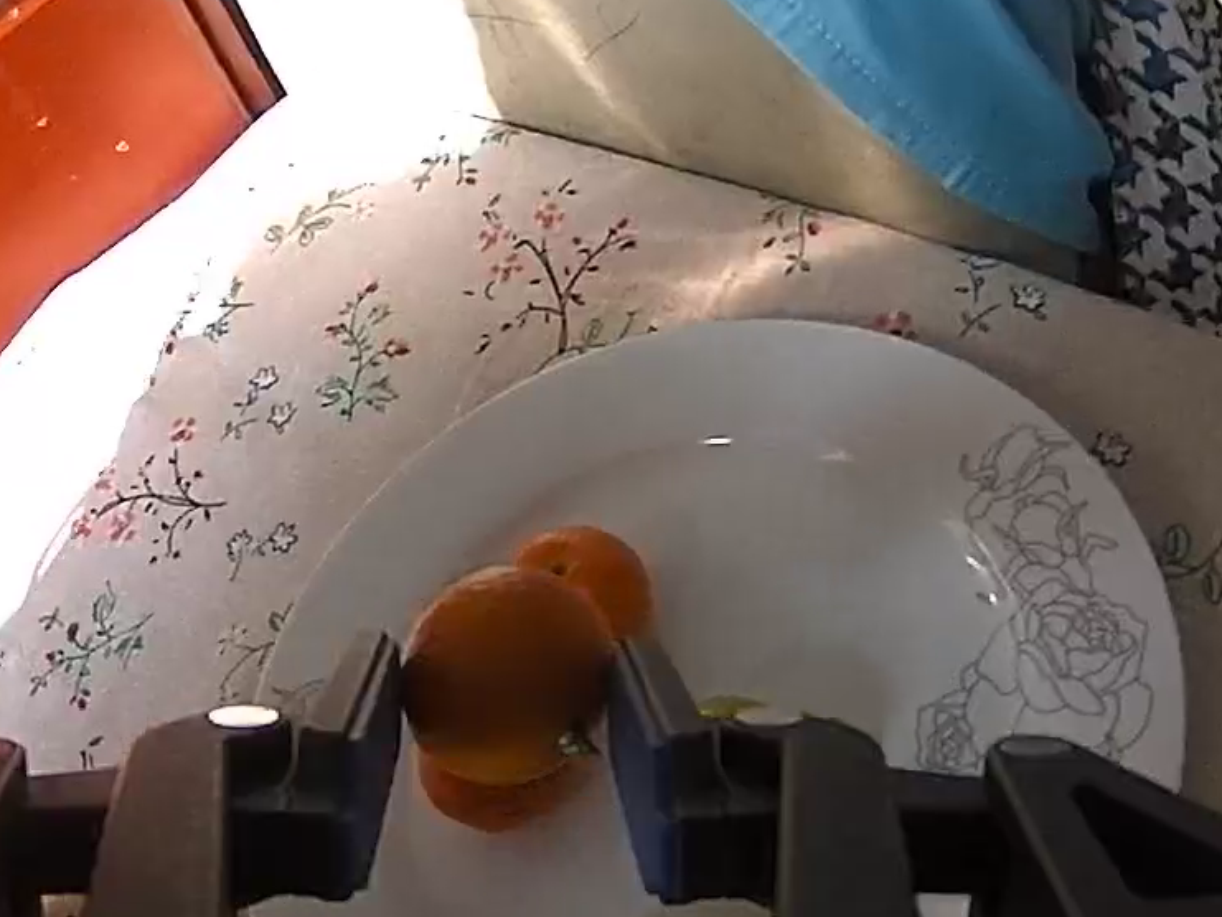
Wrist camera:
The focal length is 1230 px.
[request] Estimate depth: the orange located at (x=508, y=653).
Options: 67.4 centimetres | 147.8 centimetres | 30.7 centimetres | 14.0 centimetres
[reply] 14.0 centimetres
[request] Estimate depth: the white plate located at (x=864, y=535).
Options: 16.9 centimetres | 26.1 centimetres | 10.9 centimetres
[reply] 26.1 centimetres
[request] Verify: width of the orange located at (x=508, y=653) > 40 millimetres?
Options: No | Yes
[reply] No
